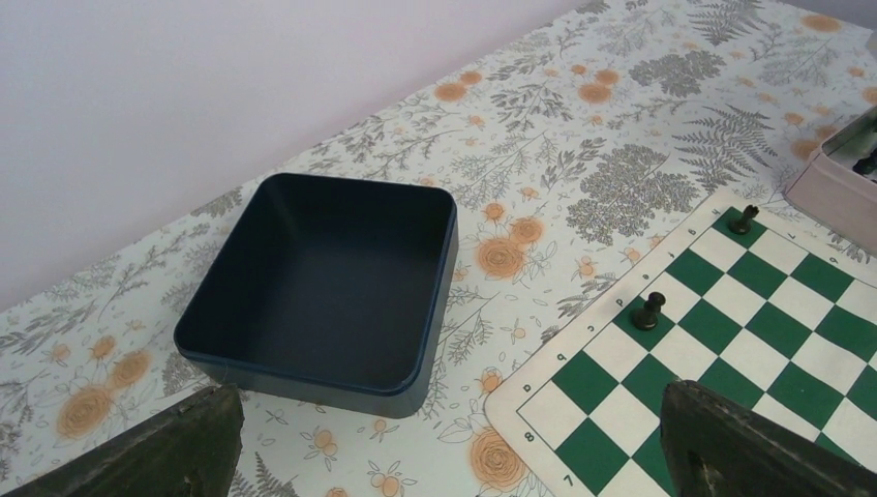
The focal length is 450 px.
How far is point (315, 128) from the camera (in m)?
0.54
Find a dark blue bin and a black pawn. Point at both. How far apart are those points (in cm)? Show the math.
Dark blue bin: pixel (308, 325), depth ≈ 38.6 cm
Black pawn: pixel (643, 316), depth ≈ 35.5 cm
Offset in the image plane ≈ 27.6 cm
Depth offset = 38.6 - 35.5 = 3.1 cm
Distance = √(offset in the image plane² + depth offset²) = √(27.6² + 3.1²) = 27.8 cm
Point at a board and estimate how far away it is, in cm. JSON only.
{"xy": [765, 331], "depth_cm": 35.4}
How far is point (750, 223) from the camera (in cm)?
41.1
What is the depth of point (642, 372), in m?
0.34
